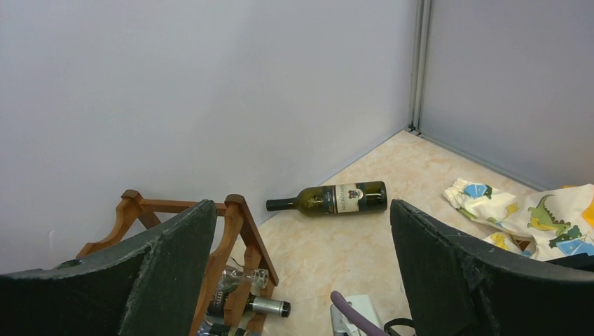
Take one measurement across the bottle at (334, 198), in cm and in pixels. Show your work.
Real span ≈ 29.4 cm
Edges: (266, 203), (386, 195)
Span in the image = √((386 - 266)² + (203 - 195)²) = 120 px
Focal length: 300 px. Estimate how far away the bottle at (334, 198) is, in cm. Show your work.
Depth = focal length × real span / span in the image = 300 × 29.4 / 120 = 73.5 cm
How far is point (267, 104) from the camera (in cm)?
65.0
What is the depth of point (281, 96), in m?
0.662
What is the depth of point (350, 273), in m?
0.639
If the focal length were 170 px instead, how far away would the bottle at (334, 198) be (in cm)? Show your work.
Depth = focal length × real span / span in the image = 170 × 29.4 / 120 = 41.6 cm
